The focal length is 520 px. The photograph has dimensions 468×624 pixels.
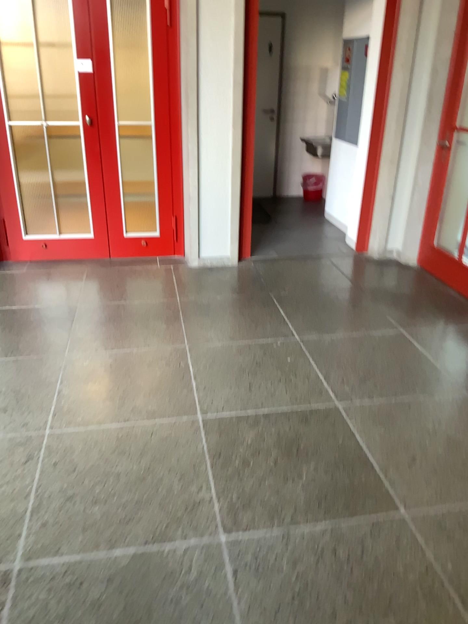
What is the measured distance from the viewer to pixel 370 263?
4418 millimetres

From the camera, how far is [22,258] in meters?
4.26

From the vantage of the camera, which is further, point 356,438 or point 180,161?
point 180,161

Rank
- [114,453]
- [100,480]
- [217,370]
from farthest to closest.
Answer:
[217,370], [114,453], [100,480]

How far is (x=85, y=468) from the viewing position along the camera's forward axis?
6.90 ft

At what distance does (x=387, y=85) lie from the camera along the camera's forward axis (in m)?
4.05

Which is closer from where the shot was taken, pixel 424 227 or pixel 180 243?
pixel 424 227

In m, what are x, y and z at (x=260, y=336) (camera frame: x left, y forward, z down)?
(-0.16, 3.17, 0.16)

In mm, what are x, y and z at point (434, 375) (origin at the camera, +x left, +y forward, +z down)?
(-1071, 2803, 351)

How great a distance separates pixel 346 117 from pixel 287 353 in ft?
9.07

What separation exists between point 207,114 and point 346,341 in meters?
1.98

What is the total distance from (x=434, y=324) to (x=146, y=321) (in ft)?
6.08

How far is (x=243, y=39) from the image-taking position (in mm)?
3756

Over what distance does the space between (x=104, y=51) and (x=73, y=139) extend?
2.21 feet

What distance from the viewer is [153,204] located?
4.46 metres

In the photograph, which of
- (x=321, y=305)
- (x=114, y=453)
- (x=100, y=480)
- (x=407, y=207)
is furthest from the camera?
(x=407, y=207)

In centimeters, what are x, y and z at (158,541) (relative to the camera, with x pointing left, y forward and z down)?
(26, 178, 79)

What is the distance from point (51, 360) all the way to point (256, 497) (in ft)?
4.77

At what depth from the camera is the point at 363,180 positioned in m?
4.44

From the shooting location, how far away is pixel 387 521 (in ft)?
6.19

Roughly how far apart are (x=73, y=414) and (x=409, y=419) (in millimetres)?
1574

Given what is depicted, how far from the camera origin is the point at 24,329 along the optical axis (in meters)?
3.17

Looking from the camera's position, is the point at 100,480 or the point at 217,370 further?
the point at 217,370
